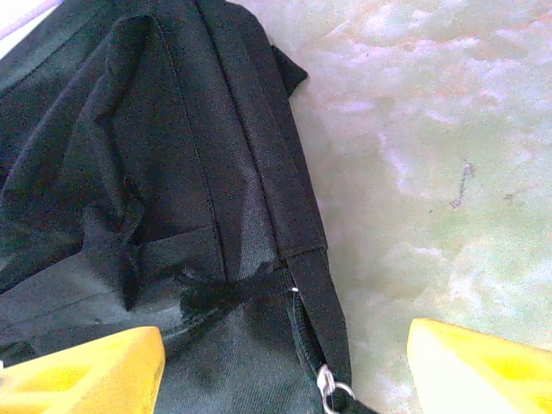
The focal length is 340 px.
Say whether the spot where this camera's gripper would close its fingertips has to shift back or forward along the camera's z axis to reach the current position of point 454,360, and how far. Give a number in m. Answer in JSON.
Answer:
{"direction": "back", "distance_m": 0.024}

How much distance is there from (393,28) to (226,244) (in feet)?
0.577

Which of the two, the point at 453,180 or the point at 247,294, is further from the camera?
the point at 453,180

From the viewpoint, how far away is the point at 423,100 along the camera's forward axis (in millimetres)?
203

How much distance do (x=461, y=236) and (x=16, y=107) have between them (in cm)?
34.4

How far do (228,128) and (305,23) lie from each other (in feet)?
0.424

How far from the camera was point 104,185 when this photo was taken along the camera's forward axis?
20.2 centimetres

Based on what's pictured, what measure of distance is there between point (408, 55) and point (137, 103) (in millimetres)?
171

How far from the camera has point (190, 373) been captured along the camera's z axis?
170mm

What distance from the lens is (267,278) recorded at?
0.154 m

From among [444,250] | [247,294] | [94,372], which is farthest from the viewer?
[444,250]

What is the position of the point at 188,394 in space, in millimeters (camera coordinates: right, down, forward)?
(-46, 95, 169)

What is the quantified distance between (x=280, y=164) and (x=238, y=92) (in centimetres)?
4.7

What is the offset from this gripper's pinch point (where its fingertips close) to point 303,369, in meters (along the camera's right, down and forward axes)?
(0.009, 0.032, 0.047)

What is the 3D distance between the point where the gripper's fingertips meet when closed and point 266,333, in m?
0.062

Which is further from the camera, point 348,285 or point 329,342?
point 348,285

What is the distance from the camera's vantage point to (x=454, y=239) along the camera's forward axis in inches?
7.27

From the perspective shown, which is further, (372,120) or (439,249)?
(372,120)

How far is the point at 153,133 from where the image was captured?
0.200m

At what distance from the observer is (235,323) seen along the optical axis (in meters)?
0.160

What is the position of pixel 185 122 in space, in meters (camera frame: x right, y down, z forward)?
(-0.053, -0.049, 0.193)

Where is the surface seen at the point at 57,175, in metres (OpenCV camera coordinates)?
(-0.148, -0.021, 0.223)

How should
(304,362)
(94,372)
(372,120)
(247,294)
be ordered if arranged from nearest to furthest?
(94,372) < (304,362) < (247,294) < (372,120)

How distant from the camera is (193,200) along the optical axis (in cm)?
18.6

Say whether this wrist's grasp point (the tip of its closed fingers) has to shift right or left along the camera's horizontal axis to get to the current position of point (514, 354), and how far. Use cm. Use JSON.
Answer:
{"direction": "right", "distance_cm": 4.8}

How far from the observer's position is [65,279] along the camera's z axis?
0.590 ft

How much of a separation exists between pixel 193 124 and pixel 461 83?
0.517ft
